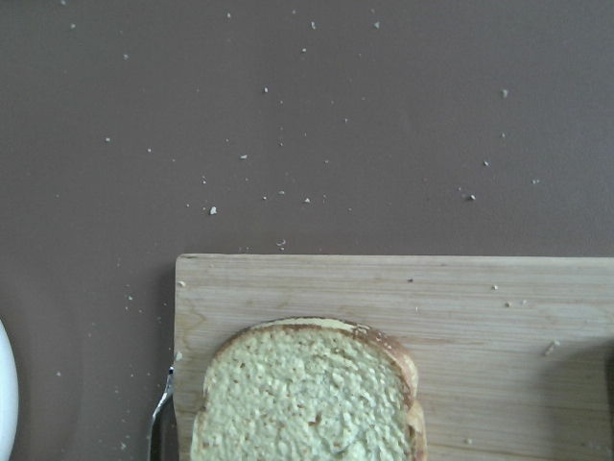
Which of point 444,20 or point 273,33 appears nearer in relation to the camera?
point 444,20

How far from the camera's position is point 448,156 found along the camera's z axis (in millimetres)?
229

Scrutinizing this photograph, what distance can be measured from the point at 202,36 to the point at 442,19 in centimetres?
14.2

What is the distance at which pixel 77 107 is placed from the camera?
297mm

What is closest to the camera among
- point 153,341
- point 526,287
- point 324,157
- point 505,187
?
point 526,287

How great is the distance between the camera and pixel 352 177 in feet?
0.795

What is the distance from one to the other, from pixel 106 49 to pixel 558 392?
32.5 cm

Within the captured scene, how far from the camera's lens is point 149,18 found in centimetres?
28.6

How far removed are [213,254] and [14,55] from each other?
22.1 centimetres

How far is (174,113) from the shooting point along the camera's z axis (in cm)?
27.6

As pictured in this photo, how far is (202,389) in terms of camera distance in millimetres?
240

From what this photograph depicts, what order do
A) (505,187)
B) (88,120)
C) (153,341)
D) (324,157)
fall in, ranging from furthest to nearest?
(88,120) > (153,341) > (324,157) > (505,187)

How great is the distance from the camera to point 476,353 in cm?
20.4

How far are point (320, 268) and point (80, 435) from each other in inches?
7.77

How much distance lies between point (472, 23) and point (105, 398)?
1.001 feet

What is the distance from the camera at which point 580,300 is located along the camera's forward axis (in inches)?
7.62

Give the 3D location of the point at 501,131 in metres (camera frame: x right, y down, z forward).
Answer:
(0.097, -0.049, 0.223)

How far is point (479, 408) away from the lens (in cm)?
20.3

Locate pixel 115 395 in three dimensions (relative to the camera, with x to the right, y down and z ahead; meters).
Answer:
(-0.120, 0.104, 0.277)

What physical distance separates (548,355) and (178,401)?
0.188 metres

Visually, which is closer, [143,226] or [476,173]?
[476,173]

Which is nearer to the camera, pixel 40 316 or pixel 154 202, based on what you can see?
pixel 154 202

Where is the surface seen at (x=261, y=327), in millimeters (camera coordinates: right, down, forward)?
(-22, 47, 213)
